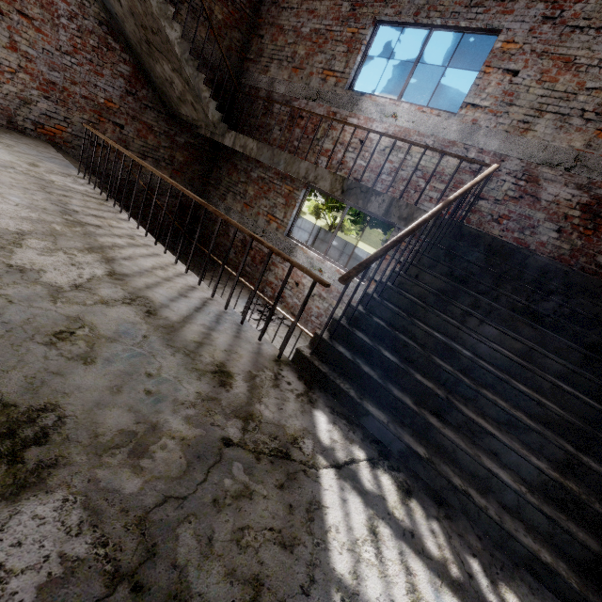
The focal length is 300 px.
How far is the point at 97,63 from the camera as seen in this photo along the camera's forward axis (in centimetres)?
636

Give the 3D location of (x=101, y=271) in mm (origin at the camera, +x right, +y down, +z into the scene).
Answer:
(-1792, -266, 2699)

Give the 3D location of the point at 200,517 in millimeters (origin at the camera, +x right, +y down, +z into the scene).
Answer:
(-426, 923, 1281)

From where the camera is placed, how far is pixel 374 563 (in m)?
1.42

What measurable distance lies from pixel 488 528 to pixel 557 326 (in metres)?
1.99

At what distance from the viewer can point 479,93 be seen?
520cm

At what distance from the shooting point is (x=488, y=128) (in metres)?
5.13

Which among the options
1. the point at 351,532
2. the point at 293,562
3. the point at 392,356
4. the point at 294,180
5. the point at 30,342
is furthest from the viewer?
the point at 294,180

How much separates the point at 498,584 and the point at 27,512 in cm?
221

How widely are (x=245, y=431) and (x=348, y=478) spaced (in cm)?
68

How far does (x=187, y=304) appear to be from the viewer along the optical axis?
2826 millimetres

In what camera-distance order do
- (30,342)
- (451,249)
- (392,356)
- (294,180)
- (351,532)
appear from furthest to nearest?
1. (294,180)
2. (451,249)
3. (392,356)
4. (30,342)
5. (351,532)

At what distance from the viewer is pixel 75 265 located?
2607mm

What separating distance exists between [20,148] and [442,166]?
24.3 ft

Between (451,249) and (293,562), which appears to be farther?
(451,249)

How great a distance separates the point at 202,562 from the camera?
45.2 inches

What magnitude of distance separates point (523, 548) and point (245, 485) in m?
1.67

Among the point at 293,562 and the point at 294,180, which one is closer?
the point at 293,562

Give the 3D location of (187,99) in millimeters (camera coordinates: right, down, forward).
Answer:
(-2433, -4331, 6461)

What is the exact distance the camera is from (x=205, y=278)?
786 centimetres

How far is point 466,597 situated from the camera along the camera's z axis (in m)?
1.46

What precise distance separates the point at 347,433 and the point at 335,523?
0.69 meters

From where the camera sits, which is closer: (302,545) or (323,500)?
(302,545)
